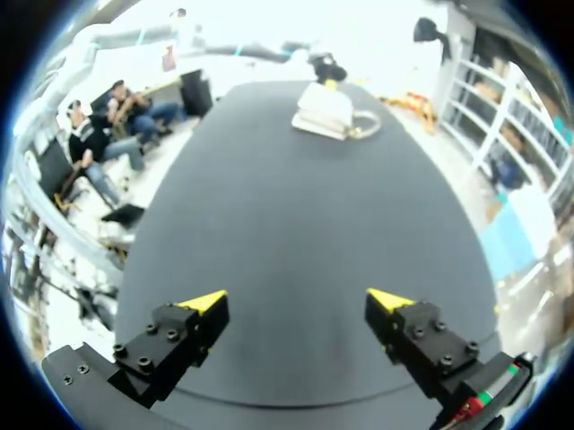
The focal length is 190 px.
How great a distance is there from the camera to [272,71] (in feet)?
6.364

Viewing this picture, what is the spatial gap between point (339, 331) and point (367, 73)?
10.265ft

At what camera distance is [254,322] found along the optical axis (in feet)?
0.674

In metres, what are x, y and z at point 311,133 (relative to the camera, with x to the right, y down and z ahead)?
(0.039, -0.230, 0.445)

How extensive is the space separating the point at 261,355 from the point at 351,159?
0.387m

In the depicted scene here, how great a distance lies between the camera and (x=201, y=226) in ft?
0.927

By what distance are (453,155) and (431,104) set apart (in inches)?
48.68

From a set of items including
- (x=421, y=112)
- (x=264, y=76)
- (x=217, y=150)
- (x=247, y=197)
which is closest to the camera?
(x=247, y=197)

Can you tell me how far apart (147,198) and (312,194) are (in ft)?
5.916

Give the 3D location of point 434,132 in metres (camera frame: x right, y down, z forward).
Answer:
(2.278, -1.510, 2.272)

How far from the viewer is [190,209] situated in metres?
0.302

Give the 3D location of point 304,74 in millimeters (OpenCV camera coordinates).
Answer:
(107, -1975, 1971)

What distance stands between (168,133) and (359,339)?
9.938 feet

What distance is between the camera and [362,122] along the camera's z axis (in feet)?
1.655

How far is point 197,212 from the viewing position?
0.298 m

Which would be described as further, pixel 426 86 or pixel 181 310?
pixel 426 86

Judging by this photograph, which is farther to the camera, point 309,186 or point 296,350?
point 309,186

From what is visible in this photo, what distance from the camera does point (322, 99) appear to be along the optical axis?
413 millimetres

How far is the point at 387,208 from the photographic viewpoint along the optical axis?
30.9 centimetres

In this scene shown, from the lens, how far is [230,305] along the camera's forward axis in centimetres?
21.5

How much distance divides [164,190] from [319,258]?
1.118ft

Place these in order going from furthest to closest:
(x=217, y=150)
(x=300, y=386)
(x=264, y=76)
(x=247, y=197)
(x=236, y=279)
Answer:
(x=264, y=76), (x=217, y=150), (x=247, y=197), (x=236, y=279), (x=300, y=386)

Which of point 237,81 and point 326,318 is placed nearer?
point 326,318
